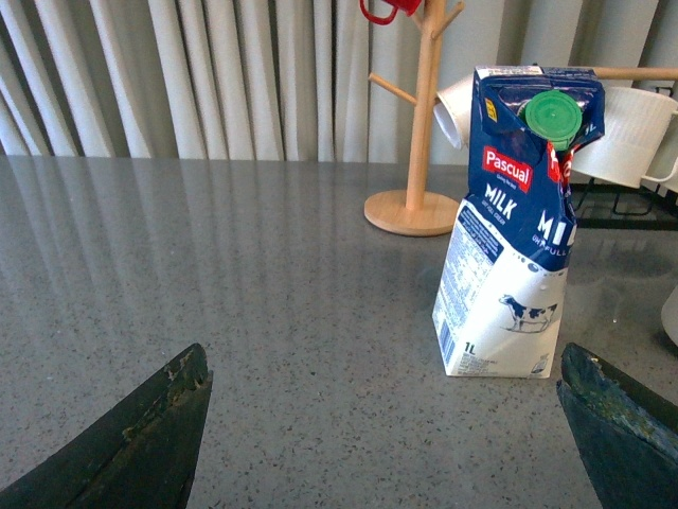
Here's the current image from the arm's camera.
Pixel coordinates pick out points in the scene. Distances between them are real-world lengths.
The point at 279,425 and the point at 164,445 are 192 mm apart.
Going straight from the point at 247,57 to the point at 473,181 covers 513 mm.
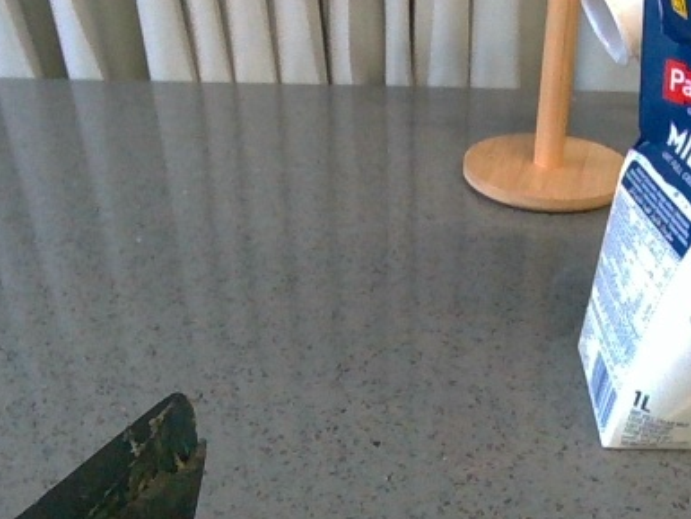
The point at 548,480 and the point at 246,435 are 127 mm apart.
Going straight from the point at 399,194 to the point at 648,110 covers 259 mm.
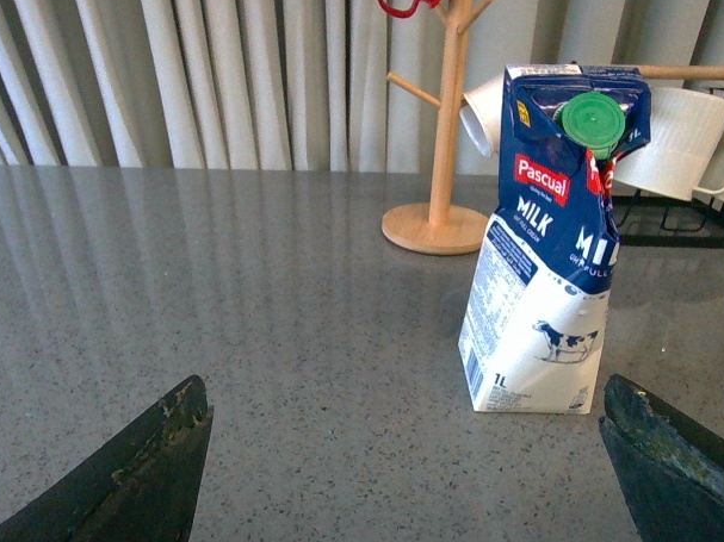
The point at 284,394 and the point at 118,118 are 615 mm apart.
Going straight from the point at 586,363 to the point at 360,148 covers 534 mm.
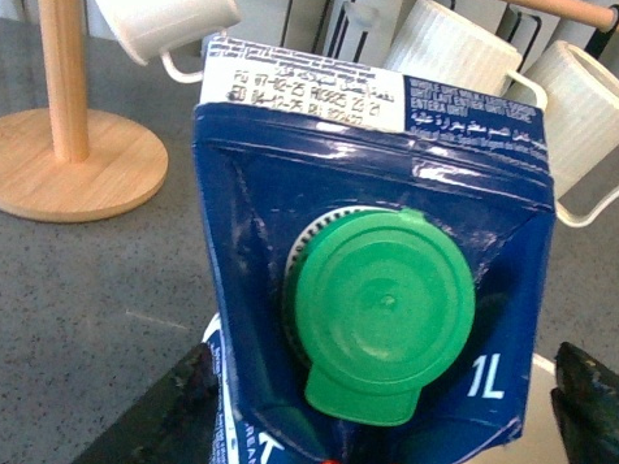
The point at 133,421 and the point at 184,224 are 286 mm apart.
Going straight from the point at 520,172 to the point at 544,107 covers 238 mm.
